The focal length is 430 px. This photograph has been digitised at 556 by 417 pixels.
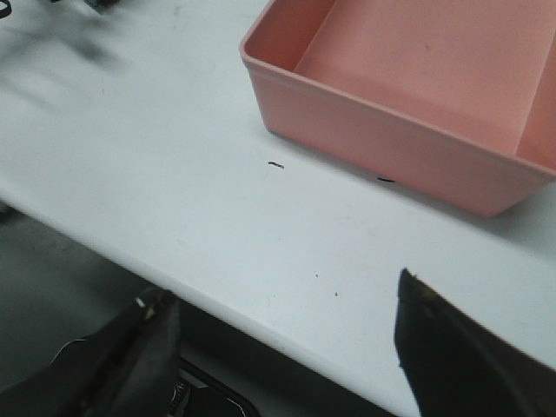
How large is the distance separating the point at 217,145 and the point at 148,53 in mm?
136

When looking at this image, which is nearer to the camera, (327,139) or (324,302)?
(324,302)

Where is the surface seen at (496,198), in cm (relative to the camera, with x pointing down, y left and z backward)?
(0.0, -16.4, -32.0)

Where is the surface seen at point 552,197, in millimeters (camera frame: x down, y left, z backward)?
(-1, -234, -364)

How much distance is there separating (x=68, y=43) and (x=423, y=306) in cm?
47.7

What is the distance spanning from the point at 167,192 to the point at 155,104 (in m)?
0.10

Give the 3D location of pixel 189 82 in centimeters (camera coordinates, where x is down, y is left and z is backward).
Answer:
(-11.5, 8.5, -42.9)

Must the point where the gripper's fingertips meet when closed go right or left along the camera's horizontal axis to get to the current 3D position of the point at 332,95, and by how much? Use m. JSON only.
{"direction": "right", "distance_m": 0.037}

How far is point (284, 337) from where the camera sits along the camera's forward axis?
1.071 ft

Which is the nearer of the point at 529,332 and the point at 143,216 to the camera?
the point at 529,332

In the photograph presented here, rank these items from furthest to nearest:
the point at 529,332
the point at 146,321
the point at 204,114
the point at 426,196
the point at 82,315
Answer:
the point at 82,315 → the point at 204,114 → the point at 426,196 → the point at 529,332 → the point at 146,321

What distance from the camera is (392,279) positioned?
0.34 m

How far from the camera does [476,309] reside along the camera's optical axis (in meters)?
0.33

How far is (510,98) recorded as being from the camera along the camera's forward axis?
403 millimetres

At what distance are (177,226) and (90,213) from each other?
78 millimetres

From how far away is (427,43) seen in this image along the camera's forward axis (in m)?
0.43

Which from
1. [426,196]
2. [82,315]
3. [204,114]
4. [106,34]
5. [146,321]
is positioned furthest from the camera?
[82,315]

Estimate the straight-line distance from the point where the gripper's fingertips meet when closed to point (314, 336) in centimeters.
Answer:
22.3

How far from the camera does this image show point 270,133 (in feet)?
1.31

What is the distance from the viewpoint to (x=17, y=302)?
1144 mm

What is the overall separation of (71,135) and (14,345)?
3.097 ft

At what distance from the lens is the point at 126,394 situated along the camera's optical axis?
84 millimetres

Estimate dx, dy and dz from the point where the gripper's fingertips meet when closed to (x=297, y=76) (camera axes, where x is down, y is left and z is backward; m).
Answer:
(-0.118, -0.013, -0.185)

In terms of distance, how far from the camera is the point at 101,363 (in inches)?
3.04

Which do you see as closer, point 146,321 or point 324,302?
point 146,321

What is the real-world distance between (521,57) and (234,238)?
33.0 centimetres

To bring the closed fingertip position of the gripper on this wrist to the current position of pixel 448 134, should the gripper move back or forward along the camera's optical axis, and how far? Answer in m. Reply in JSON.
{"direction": "forward", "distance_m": 0.162}
